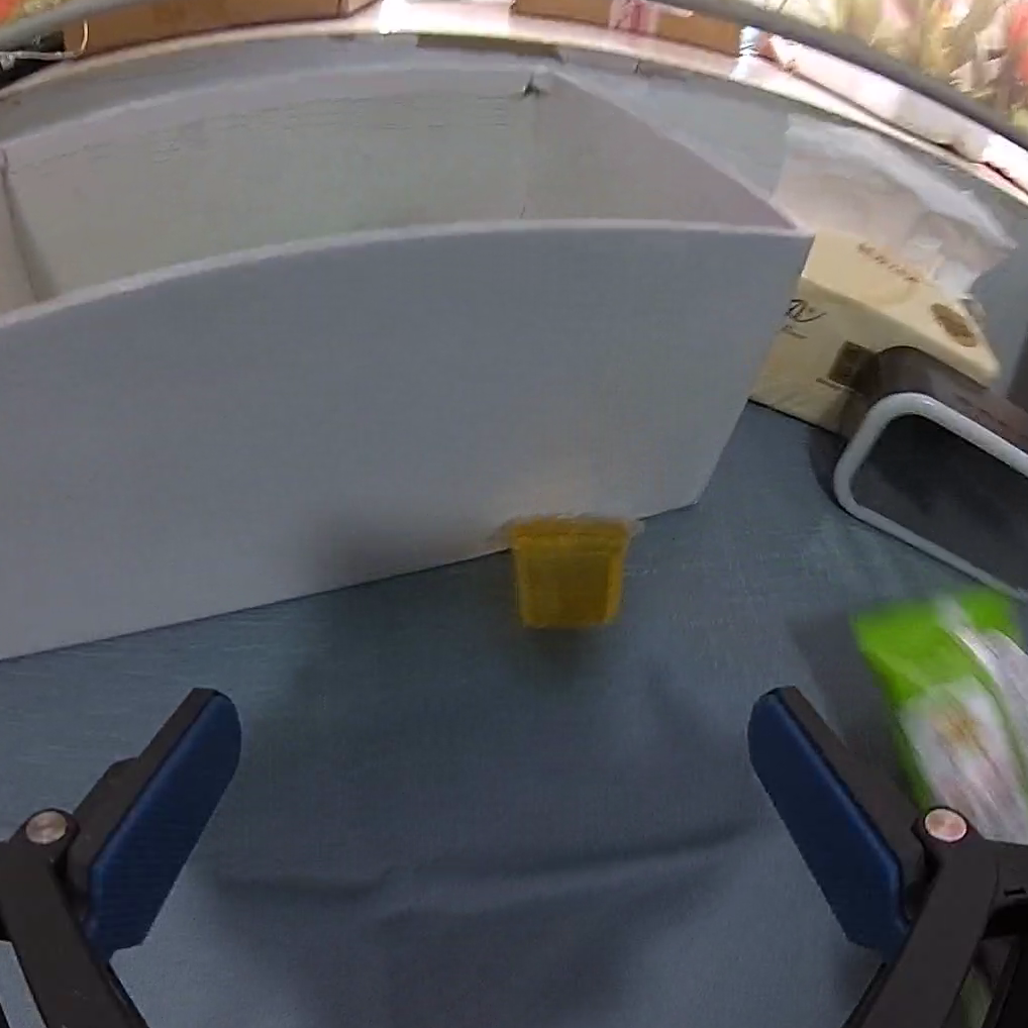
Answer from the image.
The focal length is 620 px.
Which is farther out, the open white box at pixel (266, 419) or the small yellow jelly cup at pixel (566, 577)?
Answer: The small yellow jelly cup is deeper.
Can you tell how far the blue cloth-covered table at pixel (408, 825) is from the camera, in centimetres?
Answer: It's about 14.9 cm away.
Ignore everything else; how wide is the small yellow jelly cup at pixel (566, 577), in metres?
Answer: The small yellow jelly cup at pixel (566, 577): about 0.032 m.
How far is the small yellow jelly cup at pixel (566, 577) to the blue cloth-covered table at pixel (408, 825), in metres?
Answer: Close to 0.082 m.
